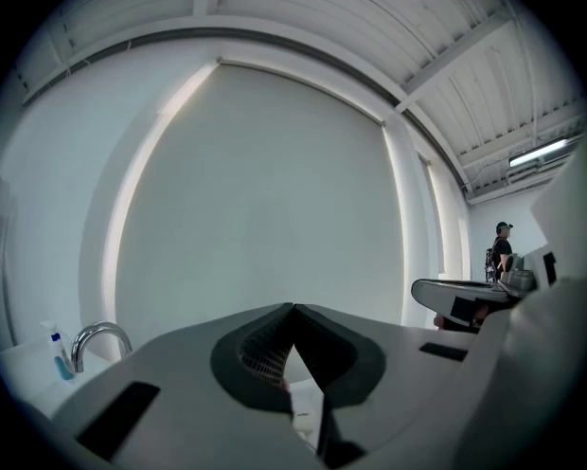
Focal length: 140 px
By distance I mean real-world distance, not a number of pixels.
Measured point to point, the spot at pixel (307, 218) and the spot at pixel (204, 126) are 0.617 m apart.
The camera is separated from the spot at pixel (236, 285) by 0.445 m.
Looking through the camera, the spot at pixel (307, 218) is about 0.585 m away.
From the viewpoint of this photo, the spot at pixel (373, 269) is 0.695 m away.
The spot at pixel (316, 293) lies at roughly 0.549 m from the camera.
